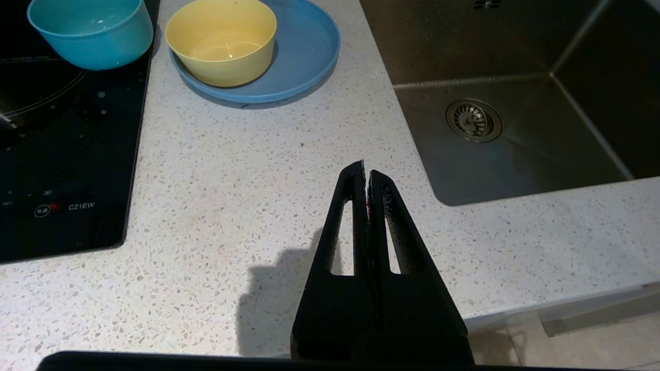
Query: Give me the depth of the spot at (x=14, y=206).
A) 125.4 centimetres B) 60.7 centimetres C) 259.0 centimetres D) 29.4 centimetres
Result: D) 29.4 centimetres
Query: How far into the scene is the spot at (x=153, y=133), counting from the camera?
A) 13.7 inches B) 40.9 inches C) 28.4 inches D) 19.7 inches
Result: A) 13.7 inches
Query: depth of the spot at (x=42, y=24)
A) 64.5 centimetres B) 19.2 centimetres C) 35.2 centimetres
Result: C) 35.2 centimetres
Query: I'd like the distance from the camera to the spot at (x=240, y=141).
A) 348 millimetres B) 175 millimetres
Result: A) 348 millimetres
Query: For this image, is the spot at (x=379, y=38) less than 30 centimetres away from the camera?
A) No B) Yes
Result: A) No
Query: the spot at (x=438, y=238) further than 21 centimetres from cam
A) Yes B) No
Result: A) Yes
